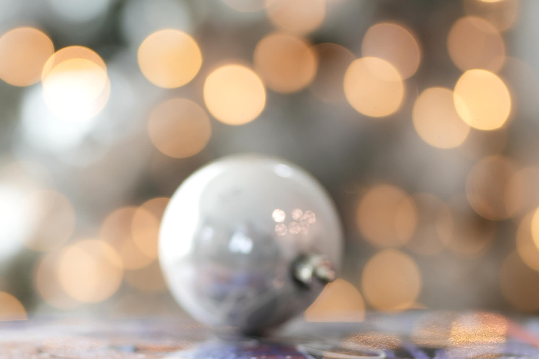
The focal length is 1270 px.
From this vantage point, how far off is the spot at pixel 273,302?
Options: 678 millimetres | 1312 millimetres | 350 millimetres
350 millimetres

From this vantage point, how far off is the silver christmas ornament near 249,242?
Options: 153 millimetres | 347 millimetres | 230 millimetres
347 millimetres

